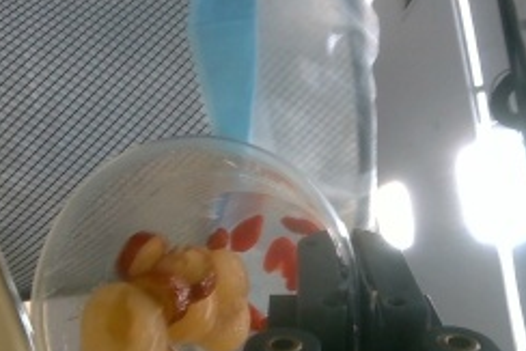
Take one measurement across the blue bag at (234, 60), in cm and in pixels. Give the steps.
True span ≈ 2.3 cm
Edge pixels: (195, 60), (257, 60)
Span in pixels = 257 - 195 = 62 px
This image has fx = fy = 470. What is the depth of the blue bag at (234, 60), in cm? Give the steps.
Distance = focal length * true span / span in pixels = 470 * 2.3 / 62 = 17.4 cm
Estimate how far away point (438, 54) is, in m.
1.501
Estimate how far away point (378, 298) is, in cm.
7.8
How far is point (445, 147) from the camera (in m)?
1.573
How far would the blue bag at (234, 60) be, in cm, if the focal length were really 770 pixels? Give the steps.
Distance = focal length * true span / span in pixels = 770 * 2.3 / 62 = 28.6 cm
